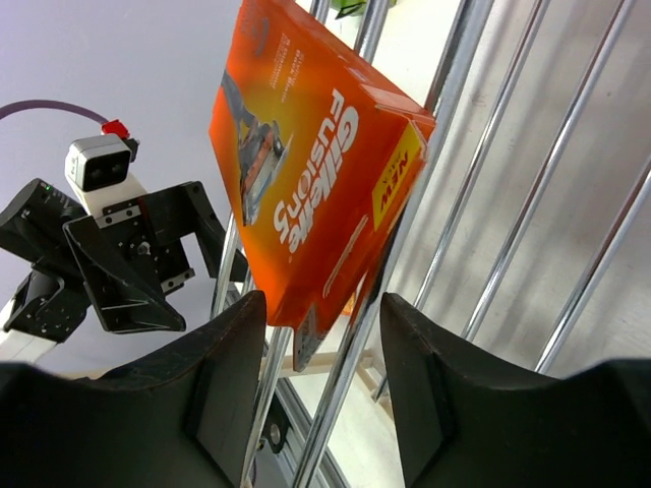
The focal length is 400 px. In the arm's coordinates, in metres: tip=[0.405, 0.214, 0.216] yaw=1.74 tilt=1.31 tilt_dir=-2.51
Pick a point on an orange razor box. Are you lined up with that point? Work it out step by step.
Orange razor box: pixel (306, 173)
Going straight down, the gripper lands at: (315, 293)
Offset right in the image ≈ 0.015 m, after correcting for the viewing angle (in raw pixels, the point is left of the landing spot)
Offset up in the image ≈ 0.039 m
Image right, in the arm's axes = (cos(yaw), sin(yaw)) = (cos(1.74), sin(1.74)) = (-0.168, 0.986)
Image up, in the arm's axes = (-sin(yaw), cos(yaw)) = (-0.986, -0.168)
Move = offset right * image right + offset up * image up = 0.015 * (-0.168, 0.986) + 0.039 * (-0.986, -0.168) = (-0.041, 0.008) m
New position = tip + move = (0.405, 0.214) + (-0.041, 0.008) = (0.364, 0.222) m
Distance to move = sqrt((-0.041)^2 + 0.008^2) = 0.042 m
Lined up (within 0.02 m)? 0.042 >= 0.02, so no
